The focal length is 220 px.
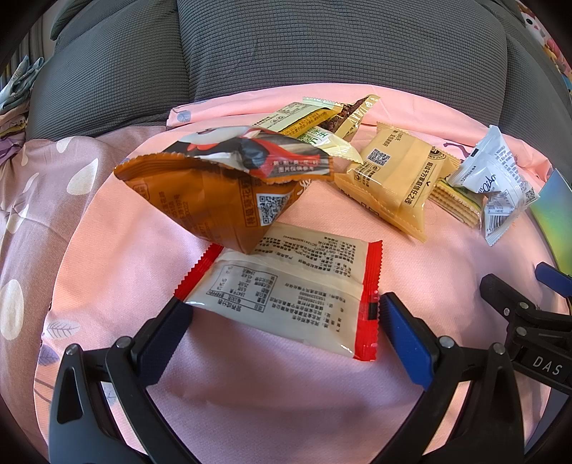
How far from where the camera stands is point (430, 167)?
0.125 meters

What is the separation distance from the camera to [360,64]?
0.760 ft

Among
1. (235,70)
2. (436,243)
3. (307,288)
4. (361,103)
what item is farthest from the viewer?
(235,70)

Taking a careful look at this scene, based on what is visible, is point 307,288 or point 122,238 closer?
point 307,288

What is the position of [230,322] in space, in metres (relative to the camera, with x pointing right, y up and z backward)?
(-0.028, -0.043, -0.099)

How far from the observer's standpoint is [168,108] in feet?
1.005

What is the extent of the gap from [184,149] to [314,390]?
0.370 ft

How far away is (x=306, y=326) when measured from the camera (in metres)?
0.085

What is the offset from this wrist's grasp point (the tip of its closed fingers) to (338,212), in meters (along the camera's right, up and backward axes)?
(0.036, 0.049, -0.017)

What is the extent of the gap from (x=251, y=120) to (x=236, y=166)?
20.4 centimetres

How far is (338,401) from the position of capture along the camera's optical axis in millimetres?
72

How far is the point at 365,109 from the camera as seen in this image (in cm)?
18.5

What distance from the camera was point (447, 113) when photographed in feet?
0.785

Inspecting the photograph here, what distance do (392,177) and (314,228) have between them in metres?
0.062

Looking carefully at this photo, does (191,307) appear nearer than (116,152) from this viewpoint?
Yes

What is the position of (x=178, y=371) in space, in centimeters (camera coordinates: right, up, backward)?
(-5.2, -6.6, -8.0)

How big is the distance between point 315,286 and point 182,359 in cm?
7.5

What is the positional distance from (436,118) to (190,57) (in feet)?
1.336

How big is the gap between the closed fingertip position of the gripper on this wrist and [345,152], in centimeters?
9.9

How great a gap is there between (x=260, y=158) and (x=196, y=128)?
0.694 ft

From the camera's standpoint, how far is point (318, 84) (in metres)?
0.254

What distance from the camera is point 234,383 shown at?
0.079 m

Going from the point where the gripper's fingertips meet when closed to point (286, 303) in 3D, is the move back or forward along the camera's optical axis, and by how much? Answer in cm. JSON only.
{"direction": "back", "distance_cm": 3.9}

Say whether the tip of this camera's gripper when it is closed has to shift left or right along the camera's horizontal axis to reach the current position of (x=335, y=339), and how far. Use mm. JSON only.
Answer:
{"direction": "right", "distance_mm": 21}

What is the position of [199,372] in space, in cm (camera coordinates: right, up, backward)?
(-4.1, -6.5, -8.2)

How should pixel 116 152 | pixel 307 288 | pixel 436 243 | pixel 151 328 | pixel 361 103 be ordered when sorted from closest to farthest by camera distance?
pixel 151 328 < pixel 307 288 < pixel 436 243 < pixel 361 103 < pixel 116 152
